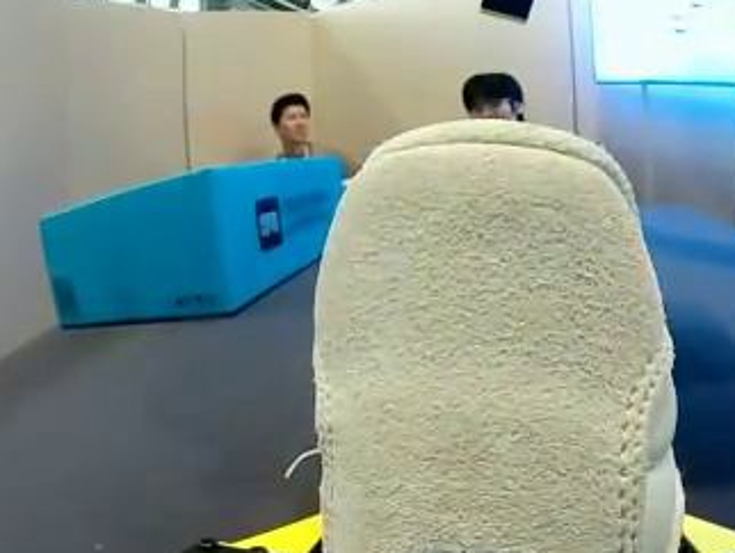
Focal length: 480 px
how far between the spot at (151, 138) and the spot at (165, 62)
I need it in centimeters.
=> Roughly 39.1 centimeters
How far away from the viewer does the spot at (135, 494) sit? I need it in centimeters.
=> Roughly 19.5 centimeters
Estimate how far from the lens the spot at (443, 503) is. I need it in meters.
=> Roughly 0.075 meters
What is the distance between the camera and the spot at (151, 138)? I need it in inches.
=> Roughly 87.8 inches
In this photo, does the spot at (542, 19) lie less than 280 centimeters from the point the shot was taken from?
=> Yes
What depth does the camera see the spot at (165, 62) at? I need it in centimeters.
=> Roughly 218.2 centimeters
